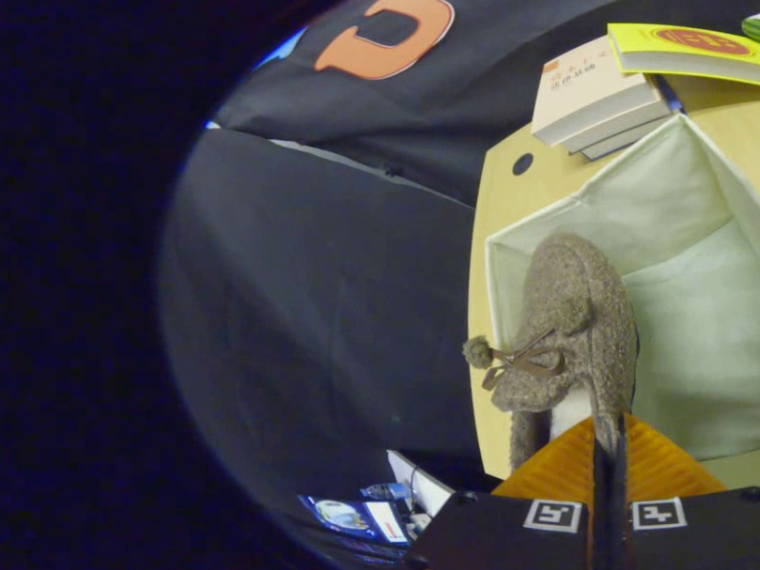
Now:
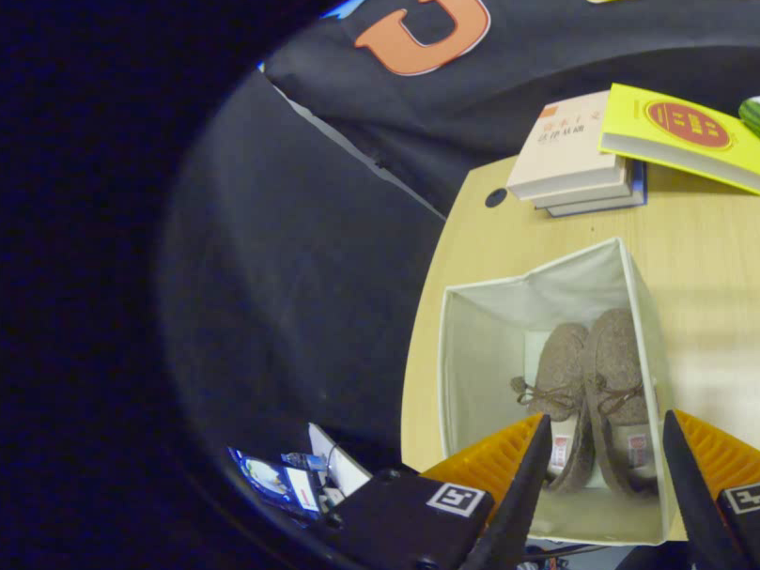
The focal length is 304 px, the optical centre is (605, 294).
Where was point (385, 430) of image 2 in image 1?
[466, 442]
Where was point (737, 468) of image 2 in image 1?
on the gripper
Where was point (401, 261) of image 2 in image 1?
[442, 262]
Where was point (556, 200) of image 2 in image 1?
[590, 137]
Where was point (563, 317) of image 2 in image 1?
[638, 248]
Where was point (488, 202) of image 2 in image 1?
[515, 170]
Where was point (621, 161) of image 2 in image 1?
[650, 80]
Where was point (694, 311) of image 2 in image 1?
out of view
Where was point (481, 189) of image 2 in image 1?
[504, 161]
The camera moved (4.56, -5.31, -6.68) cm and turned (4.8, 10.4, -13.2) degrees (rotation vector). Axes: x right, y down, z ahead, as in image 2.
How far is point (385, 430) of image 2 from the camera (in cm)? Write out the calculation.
In image 1: (466, 442)
Lens distortion: too large to triangulate
Depth ≈ 76.2 cm
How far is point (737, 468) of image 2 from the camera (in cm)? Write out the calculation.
In image 1: it moves with the camera, so can't triangulate
Depth ≈ 8.4 cm
